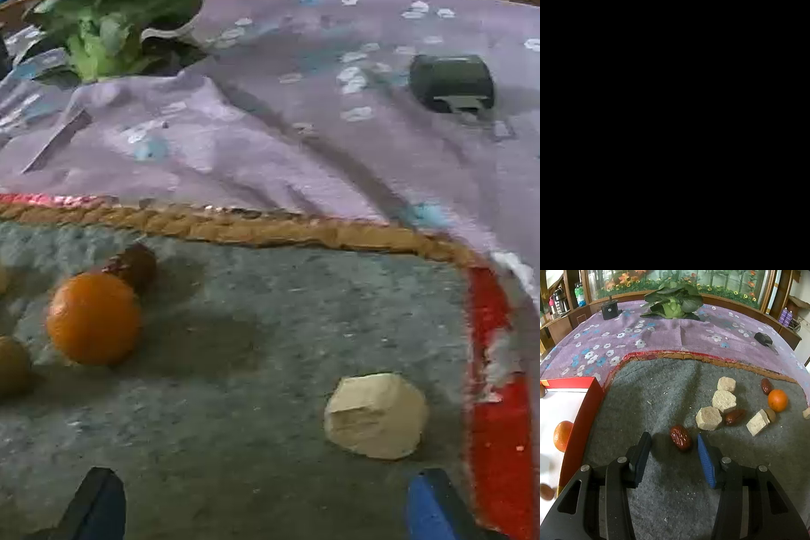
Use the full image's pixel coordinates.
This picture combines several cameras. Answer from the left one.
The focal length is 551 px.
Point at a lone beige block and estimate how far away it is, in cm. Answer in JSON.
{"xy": [376, 416], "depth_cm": 14.7}
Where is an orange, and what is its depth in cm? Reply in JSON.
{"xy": [94, 318], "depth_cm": 18.2}
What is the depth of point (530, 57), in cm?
35.6
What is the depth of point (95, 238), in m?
0.252
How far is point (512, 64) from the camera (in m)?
0.350
